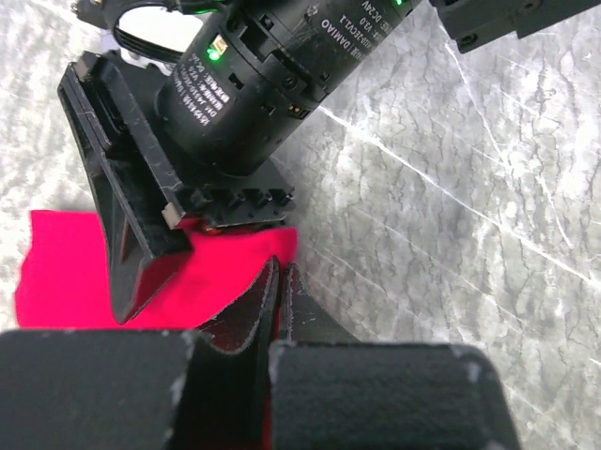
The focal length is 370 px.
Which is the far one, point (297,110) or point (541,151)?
Point (541,151)

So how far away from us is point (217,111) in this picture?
0.142 metres

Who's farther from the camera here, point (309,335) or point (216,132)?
Point (216,132)

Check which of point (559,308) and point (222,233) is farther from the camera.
Point (559,308)

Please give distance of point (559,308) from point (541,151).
0.096 metres

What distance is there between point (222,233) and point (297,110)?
0.061 metres

